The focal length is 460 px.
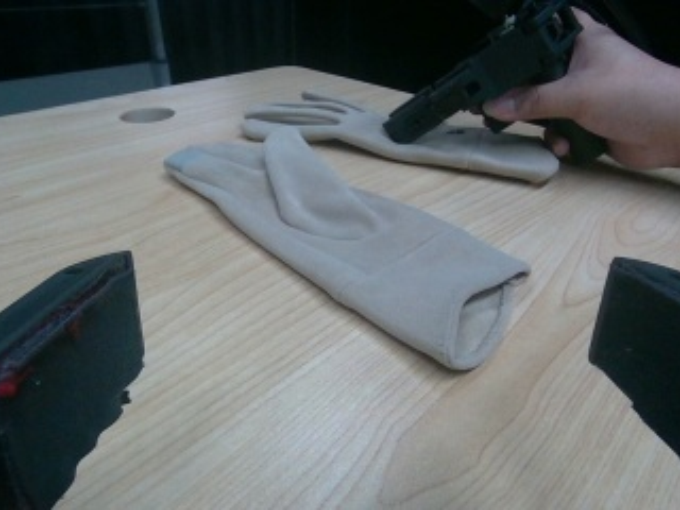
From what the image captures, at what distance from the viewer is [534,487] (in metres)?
0.14

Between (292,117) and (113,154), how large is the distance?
143mm

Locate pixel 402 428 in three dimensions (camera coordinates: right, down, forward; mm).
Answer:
(21, 58, 154)

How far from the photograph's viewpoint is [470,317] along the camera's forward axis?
20.2cm

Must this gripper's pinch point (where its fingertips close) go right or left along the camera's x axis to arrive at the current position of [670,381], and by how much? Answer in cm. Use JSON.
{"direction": "right", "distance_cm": 4.8}

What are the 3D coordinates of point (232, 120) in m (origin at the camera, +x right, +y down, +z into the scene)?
(-0.099, -0.124, 0.421)

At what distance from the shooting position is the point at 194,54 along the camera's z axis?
6.079ft

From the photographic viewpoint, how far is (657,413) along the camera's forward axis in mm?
79

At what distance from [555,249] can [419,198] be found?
87 mm

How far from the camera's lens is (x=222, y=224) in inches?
10.36

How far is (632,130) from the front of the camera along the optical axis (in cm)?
29.2

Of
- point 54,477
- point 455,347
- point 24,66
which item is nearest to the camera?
point 54,477

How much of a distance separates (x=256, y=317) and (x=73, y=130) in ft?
0.99

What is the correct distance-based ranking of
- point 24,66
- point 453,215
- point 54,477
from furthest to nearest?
point 24,66, point 453,215, point 54,477

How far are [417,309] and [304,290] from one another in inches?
2.05

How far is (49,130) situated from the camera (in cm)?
38.6

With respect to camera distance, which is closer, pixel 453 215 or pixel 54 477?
pixel 54 477

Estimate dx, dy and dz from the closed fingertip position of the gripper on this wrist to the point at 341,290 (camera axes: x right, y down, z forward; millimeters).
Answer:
(-5, 9, 99)

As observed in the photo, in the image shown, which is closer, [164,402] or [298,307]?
[164,402]

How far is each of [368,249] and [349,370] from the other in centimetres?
8.5

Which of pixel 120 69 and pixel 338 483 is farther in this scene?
pixel 120 69

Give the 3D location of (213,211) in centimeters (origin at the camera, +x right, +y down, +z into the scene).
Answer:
(-7.6, -2.6, 27.6)

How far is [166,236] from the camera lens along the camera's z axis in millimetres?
249

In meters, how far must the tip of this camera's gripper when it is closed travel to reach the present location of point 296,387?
0.07

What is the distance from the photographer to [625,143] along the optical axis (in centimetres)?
30.7

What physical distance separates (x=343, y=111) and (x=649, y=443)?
326mm

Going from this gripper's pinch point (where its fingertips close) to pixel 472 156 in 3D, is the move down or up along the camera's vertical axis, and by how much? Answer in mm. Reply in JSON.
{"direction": "up", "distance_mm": 77}
